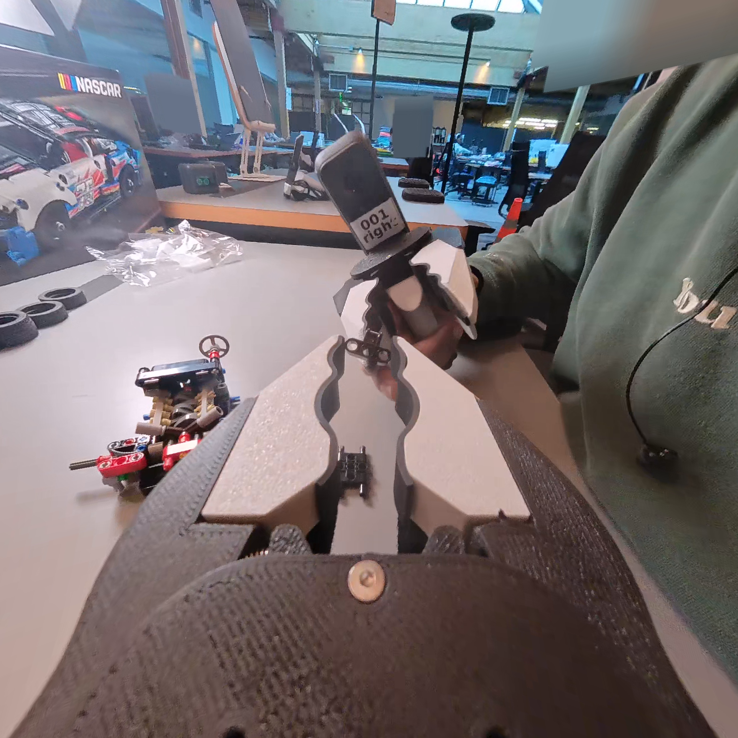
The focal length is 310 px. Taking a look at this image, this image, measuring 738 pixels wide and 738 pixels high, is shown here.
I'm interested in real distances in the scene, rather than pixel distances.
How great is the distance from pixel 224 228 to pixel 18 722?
0.74 meters

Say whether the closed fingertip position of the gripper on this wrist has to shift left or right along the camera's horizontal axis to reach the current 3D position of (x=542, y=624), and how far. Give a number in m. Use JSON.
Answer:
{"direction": "right", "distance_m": 0.025}

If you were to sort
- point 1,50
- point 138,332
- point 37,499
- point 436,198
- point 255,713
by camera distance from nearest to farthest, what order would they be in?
point 255,713
point 37,499
point 138,332
point 1,50
point 436,198

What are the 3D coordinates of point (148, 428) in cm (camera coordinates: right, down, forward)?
(-14.2, 3.8, 19.9)

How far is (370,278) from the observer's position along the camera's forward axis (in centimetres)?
24.1

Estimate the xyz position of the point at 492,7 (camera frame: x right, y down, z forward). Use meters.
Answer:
(1.898, -5.541, 4.740)

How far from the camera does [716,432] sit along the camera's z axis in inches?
6.48

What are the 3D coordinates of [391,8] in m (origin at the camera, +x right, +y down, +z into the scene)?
(0.153, -2.489, 2.137)

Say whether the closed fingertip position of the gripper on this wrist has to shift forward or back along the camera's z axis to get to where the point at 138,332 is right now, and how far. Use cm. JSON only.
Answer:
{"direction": "forward", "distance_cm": 20.3}

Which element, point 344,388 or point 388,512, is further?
point 344,388

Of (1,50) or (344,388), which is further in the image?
(1,50)

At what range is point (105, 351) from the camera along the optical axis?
12.70 inches

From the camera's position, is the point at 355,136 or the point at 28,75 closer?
the point at 355,136

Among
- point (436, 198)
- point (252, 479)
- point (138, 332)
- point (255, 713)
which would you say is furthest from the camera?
point (436, 198)

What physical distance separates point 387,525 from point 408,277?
0.18m

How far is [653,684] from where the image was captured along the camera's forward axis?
4.3 centimetres

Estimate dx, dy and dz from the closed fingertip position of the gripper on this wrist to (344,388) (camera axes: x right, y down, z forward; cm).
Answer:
(-2.4, 3.3, 14.8)

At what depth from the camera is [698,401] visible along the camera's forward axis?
6.81 inches

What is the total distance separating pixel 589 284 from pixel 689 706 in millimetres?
287

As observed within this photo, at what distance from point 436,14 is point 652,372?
7.39 meters

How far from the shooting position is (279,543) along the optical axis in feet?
0.19

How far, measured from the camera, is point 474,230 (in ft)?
2.42

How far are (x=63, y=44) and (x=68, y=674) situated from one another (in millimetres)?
782

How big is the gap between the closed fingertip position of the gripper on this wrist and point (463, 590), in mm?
116

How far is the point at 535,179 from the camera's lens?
3.87 m

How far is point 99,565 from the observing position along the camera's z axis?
0.547ft

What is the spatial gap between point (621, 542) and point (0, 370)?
1.710 ft
